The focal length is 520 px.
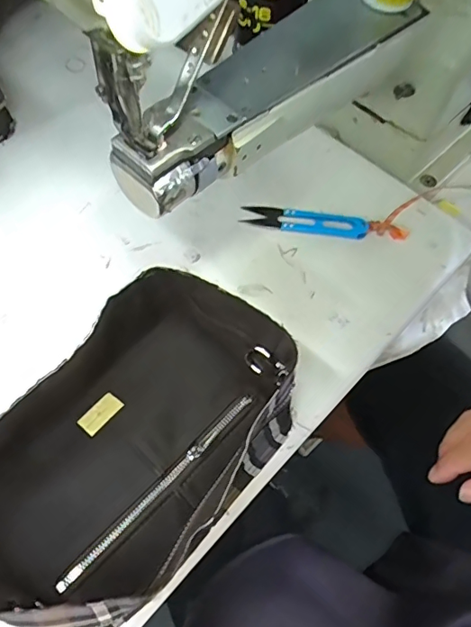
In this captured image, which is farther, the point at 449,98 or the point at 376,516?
the point at 376,516

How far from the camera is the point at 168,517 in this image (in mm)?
308

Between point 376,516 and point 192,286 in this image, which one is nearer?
point 192,286

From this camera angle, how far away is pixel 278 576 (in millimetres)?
412

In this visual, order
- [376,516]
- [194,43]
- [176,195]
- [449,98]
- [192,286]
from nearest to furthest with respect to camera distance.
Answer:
[194,43]
[176,195]
[192,286]
[449,98]
[376,516]

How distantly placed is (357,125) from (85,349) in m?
0.304

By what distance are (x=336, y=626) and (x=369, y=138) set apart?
1.278 feet

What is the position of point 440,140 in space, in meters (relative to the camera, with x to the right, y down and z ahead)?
(0.177, -0.150, 0.450)

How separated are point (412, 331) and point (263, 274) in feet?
0.441

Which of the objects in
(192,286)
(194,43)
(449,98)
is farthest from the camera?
(449,98)

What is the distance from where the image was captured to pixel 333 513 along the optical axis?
107.2 centimetres

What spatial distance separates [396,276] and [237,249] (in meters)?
0.128

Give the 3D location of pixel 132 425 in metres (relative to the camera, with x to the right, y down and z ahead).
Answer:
(-0.066, 0.072, 0.334)

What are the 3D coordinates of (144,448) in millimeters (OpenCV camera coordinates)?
(-57, 84, 322)

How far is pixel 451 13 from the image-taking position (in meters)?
0.348

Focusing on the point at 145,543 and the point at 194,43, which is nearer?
the point at 194,43

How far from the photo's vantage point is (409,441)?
58.4 cm

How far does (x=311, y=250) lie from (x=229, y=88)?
0.152 meters

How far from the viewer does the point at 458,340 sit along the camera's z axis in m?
0.705

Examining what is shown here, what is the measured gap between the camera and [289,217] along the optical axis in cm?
42.7

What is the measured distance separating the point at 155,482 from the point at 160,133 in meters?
0.203

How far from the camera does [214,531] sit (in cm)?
31.2

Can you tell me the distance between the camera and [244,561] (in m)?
0.426
